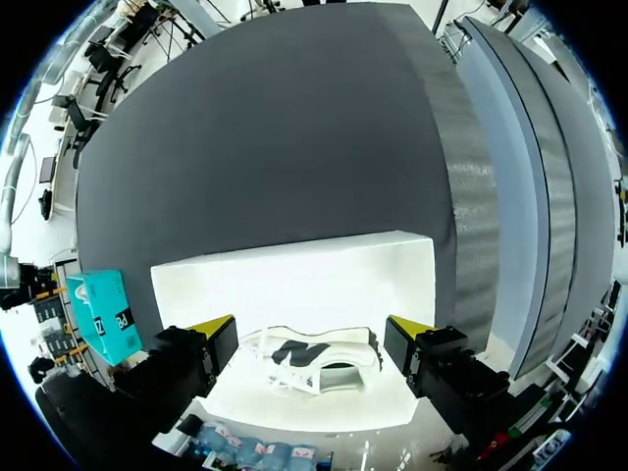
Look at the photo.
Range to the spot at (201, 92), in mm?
about 357 millimeters
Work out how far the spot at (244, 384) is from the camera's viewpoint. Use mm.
about 317 millimeters
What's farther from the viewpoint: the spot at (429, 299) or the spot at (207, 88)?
the spot at (207, 88)
